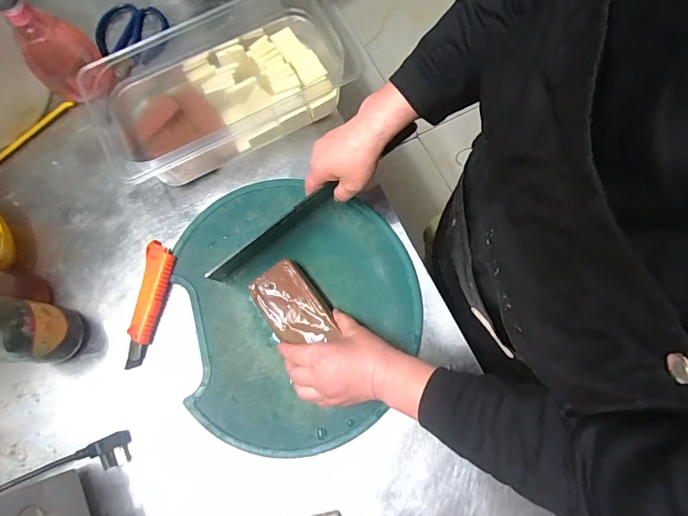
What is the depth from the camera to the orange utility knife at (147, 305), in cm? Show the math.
Opposite edges: (158, 240), (128, 370)
True size parallel to the image plane ≈ 16.7 cm
Apparent size = √((158 - 128)² + (370 - 240)²) = 133 px
Focal length ≈ 430 px
Distance from the camera = focal length × true size / apparent size = 430 × 16.7 / 133 = 54.0 cm
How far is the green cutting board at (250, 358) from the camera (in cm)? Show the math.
Opposite edges: (297, 178), (297, 458)
True size parallel to the image plane ≈ 35.1 cm
Apparent size = 458 - 178 = 280 px
Distance from the camera = focal length × true size / apparent size = 430 × 35.1 / 280 = 53.9 cm
